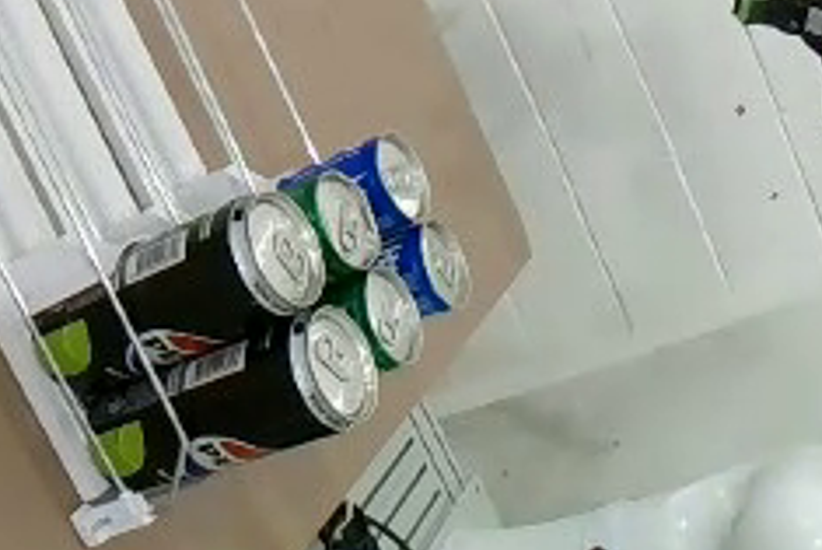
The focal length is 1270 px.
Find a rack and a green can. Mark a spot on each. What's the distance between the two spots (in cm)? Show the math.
Rack: pixel (47, 96), depth ≈ 62.8 cm
Green can: pixel (383, 303), depth ≈ 61.1 cm
Offset across the image ≈ 21.4 cm
Depth offset = 62.8 − 61.1 = 1.7 cm
Distance = √(offset across the image² + depth offset²) = √(21.4² + 1.7²) = 21.5 cm
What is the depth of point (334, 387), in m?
0.546
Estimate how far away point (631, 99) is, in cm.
206.9
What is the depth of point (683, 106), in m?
2.046
